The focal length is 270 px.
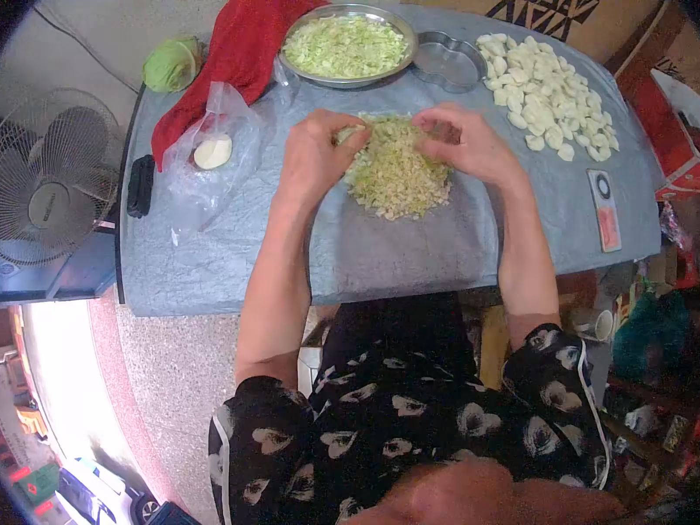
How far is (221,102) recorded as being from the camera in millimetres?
228

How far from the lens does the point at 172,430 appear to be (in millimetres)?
1069

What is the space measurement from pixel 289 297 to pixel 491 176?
26.8cm

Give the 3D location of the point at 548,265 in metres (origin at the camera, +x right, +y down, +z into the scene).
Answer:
(0.255, 0.004, 0.278)

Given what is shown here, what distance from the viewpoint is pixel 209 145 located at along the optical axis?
0.346 m

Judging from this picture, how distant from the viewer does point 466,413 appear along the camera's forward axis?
0.813 feet

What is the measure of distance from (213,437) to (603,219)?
70.1 centimetres

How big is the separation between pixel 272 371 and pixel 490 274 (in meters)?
0.326

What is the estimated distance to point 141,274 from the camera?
1.143 feet

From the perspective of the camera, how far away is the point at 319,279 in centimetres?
35.1

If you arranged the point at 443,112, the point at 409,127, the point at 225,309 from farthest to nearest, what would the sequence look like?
the point at 225,309, the point at 409,127, the point at 443,112

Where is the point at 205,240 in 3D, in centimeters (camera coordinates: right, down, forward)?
(-21.2, -3.2, 35.3)

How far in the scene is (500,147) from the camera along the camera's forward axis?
9.72 inches

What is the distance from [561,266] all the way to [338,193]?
0.380 metres

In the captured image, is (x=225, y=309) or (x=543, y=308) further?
(x=225, y=309)

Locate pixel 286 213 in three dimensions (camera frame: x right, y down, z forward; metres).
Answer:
(-0.067, -0.051, 0.275)

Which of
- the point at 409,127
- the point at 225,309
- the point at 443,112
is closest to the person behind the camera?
the point at 443,112

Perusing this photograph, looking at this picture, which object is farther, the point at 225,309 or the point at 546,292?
the point at 225,309

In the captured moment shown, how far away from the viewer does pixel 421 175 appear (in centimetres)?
32.6

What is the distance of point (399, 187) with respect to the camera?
1.088 feet

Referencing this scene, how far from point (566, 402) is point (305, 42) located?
0.573 m

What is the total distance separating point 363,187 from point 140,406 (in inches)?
68.55
